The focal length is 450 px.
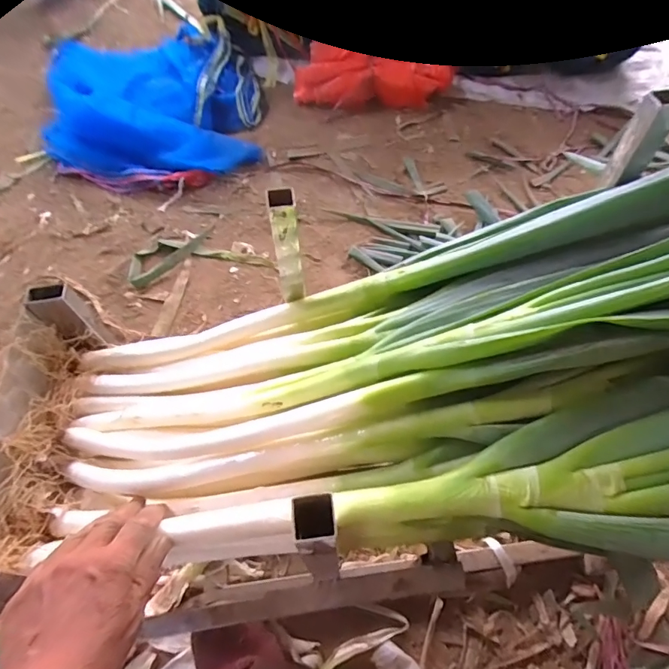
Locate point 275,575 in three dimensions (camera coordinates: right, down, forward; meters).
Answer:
(-0.077, 0.316, 0.593)

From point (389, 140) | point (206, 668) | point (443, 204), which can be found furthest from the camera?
point (389, 140)

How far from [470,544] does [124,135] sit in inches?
41.70

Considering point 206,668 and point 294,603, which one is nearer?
point 294,603

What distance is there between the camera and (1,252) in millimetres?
903

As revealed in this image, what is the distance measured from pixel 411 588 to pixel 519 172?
0.905 m

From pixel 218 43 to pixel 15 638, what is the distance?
1.294m

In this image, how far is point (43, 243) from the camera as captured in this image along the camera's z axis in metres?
0.907

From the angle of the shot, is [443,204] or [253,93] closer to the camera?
[443,204]

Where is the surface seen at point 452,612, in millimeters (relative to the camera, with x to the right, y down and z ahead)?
(150, 351, 572)

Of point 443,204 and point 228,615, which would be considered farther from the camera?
point 443,204

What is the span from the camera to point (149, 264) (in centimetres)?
86.7

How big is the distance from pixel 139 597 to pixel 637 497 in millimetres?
339

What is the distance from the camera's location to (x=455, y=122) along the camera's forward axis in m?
1.101

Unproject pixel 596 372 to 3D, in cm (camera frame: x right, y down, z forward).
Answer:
(20.0, 2.9, 34.5)

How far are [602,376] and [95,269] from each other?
2.806ft

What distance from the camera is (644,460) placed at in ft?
1.009

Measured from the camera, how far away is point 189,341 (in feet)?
1.589

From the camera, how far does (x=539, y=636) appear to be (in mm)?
560

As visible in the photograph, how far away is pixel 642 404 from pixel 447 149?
877 mm

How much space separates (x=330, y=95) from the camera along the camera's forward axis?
1.116 meters

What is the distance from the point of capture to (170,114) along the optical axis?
106.0cm

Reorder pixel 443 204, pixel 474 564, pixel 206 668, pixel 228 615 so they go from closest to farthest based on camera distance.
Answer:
1. pixel 228 615
2. pixel 206 668
3. pixel 474 564
4. pixel 443 204
